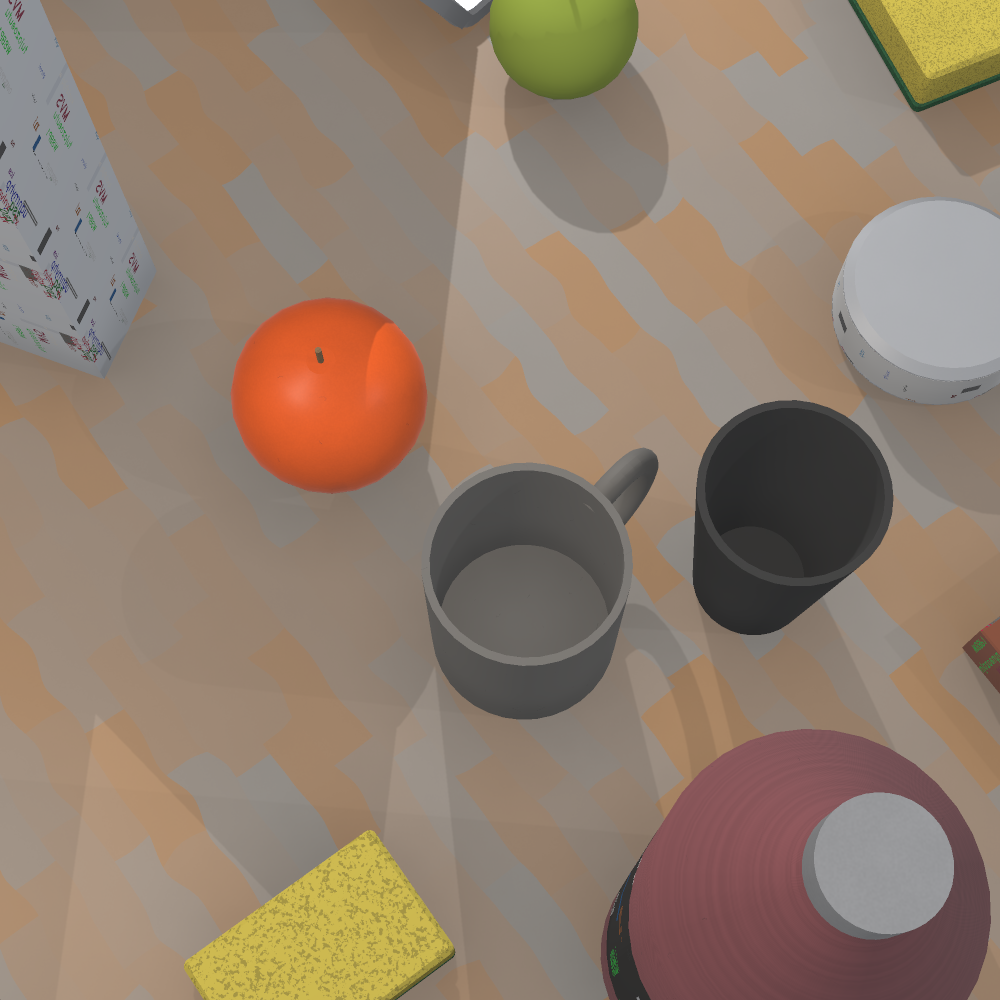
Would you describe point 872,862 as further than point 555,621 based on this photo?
No

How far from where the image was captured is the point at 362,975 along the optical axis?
24.99 inches

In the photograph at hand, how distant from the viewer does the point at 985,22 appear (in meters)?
0.760

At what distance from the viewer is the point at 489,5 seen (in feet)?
2.594

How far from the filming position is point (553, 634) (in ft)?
2.294

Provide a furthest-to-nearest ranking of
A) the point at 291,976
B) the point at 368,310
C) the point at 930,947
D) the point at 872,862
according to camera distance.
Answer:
the point at 368,310 → the point at 291,976 → the point at 930,947 → the point at 872,862

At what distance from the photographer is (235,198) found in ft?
2.516

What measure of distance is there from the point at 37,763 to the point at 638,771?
0.790 ft

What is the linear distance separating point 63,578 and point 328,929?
18.7cm

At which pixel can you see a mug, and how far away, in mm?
(532, 582), 706 mm

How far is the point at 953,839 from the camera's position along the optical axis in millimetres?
425

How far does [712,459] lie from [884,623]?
0.455ft

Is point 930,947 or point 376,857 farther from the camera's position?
point 376,857

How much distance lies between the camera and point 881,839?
369 mm

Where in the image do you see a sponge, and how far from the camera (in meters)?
(329, 936), 0.639 meters

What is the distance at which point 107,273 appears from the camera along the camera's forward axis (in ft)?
2.300

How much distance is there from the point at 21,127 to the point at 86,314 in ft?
0.404

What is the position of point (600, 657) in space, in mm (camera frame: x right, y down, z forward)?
(38, 59, 642)

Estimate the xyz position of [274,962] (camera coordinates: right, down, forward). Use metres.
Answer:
(-0.084, 0.172, 0.636)
